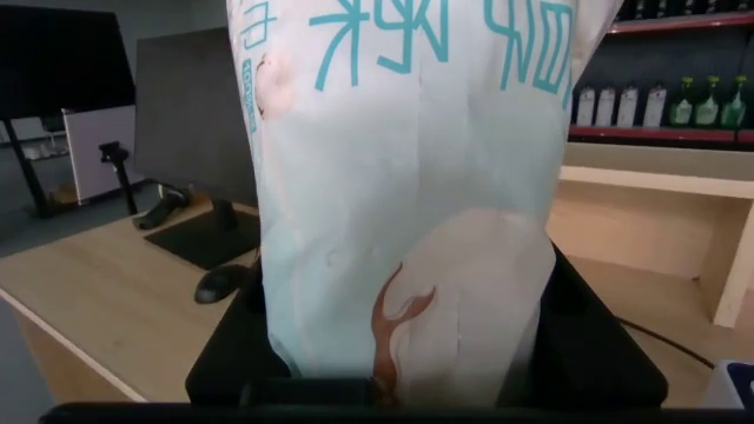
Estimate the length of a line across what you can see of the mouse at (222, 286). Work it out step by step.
True size ~ 4.2 cm
Edges: (214, 269), (228, 296)
Size in the image = sqrt((228 - 214)**2 + (296 - 269)**2) = 30 px
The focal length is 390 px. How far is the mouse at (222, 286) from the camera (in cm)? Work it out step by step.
Distance from the camera = focal length * true size / size in the image = 390 * 4.2 / 30 = 54.6 cm
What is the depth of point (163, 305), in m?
0.479
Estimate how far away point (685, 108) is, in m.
1.507
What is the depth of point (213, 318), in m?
0.451
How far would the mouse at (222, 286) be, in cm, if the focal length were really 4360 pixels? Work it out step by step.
Distance from the camera = focal length * true size / size in the image = 4360 * 4.2 / 30 = 610.4 cm
